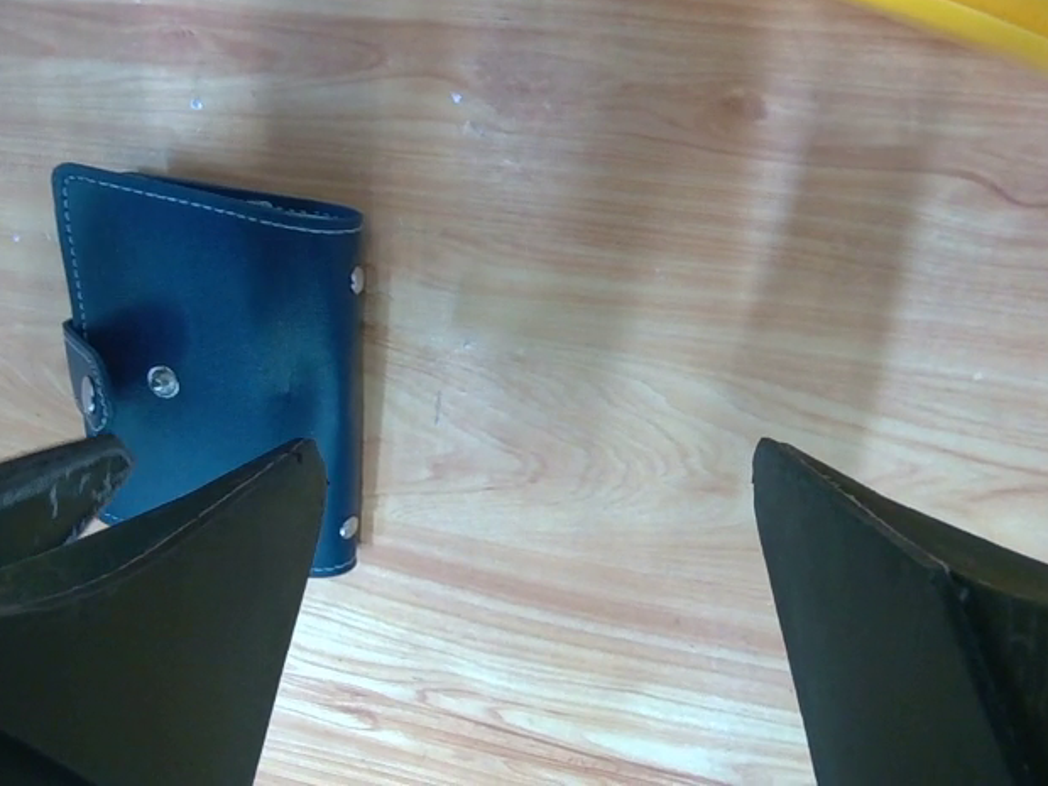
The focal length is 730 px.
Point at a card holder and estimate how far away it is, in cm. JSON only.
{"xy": [213, 269], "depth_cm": 17.8}
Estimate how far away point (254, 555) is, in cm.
11.6
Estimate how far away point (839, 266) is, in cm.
15.9
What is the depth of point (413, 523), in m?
0.21
